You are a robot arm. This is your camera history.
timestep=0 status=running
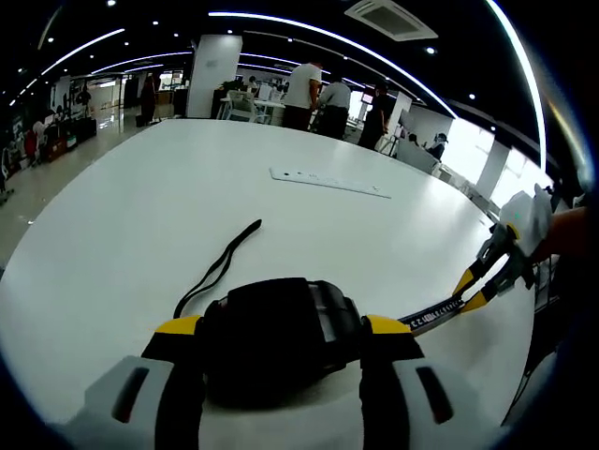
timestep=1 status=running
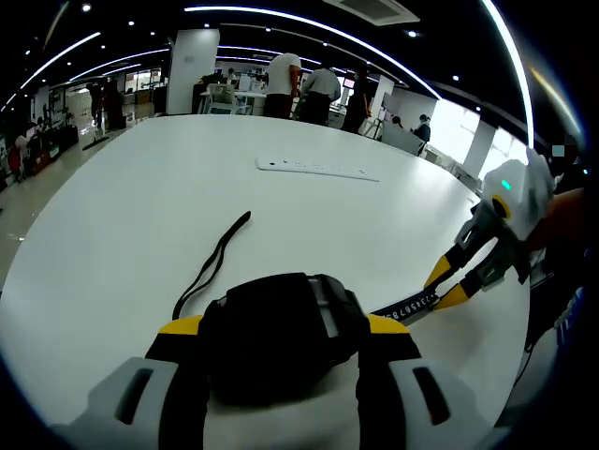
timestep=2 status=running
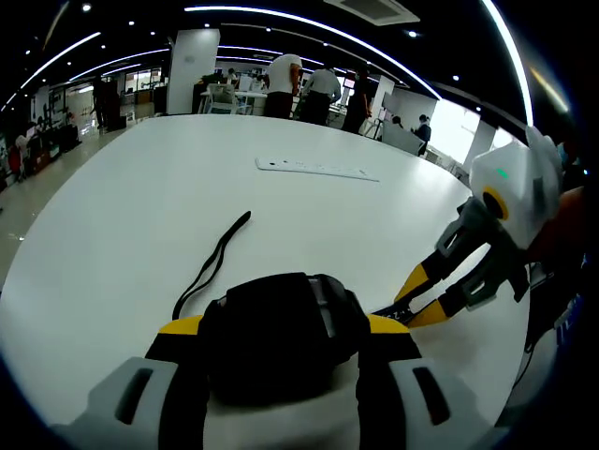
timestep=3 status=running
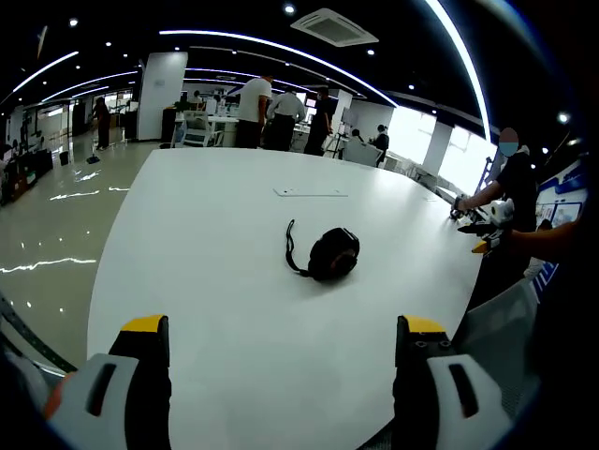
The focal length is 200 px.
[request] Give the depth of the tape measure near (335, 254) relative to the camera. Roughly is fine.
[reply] 30 cm.
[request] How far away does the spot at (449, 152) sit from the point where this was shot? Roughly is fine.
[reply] 395 cm.
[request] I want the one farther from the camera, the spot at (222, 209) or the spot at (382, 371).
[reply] The spot at (222, 209).
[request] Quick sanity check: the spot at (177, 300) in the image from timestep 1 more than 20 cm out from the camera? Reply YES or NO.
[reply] NO.
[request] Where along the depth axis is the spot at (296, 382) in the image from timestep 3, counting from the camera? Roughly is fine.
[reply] 18 cm.
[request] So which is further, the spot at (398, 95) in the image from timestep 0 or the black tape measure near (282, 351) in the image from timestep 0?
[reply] The spot at (398, 95) in the image from timestep 0.
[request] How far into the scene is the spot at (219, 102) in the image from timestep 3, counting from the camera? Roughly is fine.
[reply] 455 cm.
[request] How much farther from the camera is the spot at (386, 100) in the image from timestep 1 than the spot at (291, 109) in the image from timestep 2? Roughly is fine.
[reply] 88 cm.
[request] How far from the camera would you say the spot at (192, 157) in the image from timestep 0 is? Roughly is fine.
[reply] 36 cm.
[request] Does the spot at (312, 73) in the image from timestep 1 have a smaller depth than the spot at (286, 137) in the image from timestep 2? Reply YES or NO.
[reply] NO.
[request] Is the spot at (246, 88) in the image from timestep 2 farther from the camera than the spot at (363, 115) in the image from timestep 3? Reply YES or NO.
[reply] NO.
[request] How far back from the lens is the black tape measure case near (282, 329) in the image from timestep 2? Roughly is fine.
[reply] 7 cm.
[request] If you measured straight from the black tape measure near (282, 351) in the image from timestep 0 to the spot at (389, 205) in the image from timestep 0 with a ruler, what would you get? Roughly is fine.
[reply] 41 cm.
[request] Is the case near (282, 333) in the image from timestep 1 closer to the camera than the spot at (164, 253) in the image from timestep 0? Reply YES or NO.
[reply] YES.
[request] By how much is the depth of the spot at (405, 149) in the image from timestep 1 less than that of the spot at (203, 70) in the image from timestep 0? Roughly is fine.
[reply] 211 cm.
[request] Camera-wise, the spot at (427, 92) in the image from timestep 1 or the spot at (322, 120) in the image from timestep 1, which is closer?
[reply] The spot at (322, 120) in the image from timestep 1.
